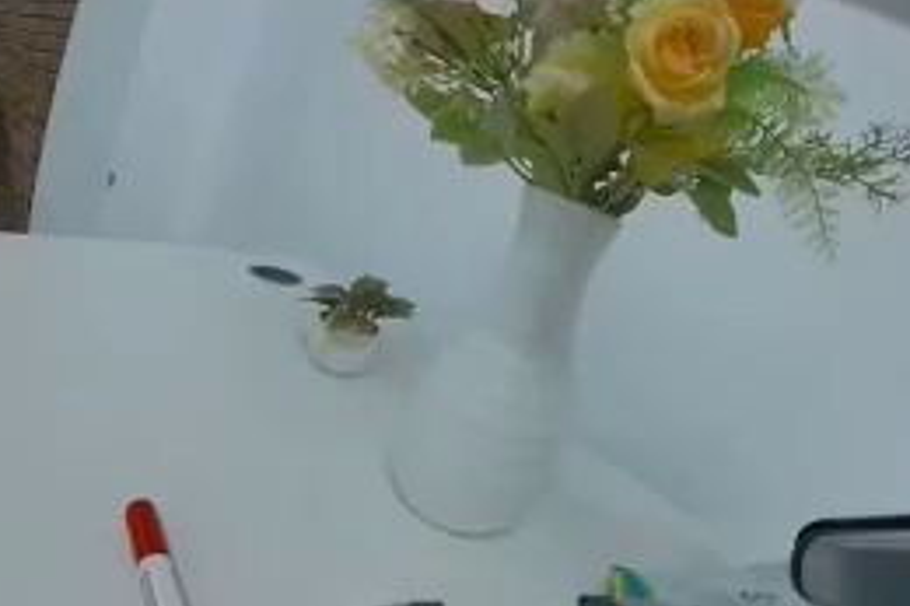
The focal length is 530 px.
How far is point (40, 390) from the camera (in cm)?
26.3
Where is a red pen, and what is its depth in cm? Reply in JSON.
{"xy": [148, 551], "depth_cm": 19.2}
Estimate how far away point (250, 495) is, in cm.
26.9
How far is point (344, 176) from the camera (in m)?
0.812
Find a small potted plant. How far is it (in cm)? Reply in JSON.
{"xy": [344, 331], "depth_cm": 42.2}
